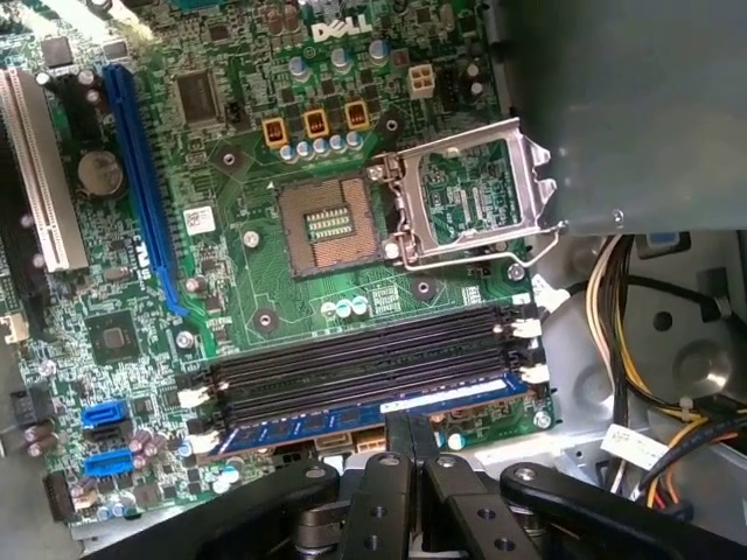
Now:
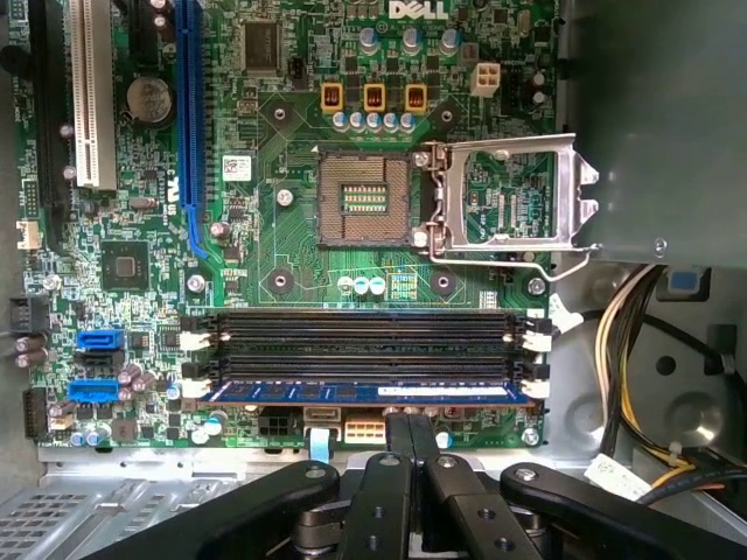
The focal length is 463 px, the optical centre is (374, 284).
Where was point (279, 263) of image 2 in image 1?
[260, 303]
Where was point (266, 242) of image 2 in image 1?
[244, 285]
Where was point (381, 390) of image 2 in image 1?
[383, 407]
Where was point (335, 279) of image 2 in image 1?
[318, 307]
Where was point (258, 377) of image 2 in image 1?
[263, 418]
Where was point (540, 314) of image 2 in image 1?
[526, 298]
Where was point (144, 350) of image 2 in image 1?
[149, 414]
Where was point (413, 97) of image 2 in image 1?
[354, 115]
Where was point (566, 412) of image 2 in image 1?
[574, 387]
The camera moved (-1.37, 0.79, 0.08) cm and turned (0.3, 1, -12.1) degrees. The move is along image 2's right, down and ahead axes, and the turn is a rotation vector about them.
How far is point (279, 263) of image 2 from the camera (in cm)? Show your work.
Same point in image 1: (260, 303)
Lens distortion: small
With the camera's turn undone = (260, 303) rotated by (-0.3, -1, 12.1) degrees = (250, 280)
Shift in x = 250 - 279 = -29 px
Pixels from centre = 250 - 374 = -124 px
Depth = (focal length * move right - pixels from centre * move ahead) / shift = (463 * (-1.37) - (-124) * 0.08) / (-29) = (-634.31 - (-9.92)) / (-29) = -624.39 / (-29) = 21.5 cm
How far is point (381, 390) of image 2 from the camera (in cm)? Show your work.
Same point in image 1: (383, 407)
Lens distortion: small
With the camera's turn undone = (383, 407) rotated by (-0.3, -1, 12.1) degrees = (349, 408)
Shift in x = 349 - 381 = -32 px
Pixels from centre = 349 - 374 = -25 px
Depth = (focal length * move right - pixels from centre * move ahead) / shift = (463 * (-1.37) - (-25) * 0.08) / (-32) = (-634.31 - (-2)) / (-32) = -632.31 / (-32) = 19.8 cm
